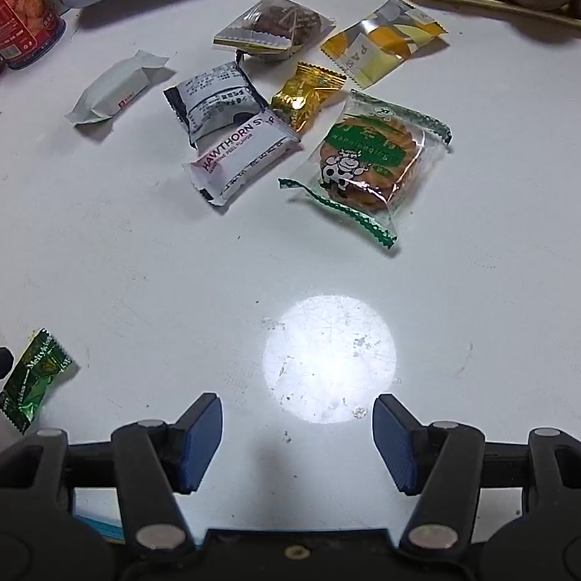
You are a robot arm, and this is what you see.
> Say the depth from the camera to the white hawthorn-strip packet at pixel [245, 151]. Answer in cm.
25.3 centimetres
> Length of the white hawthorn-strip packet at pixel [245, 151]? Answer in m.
0.063 metres
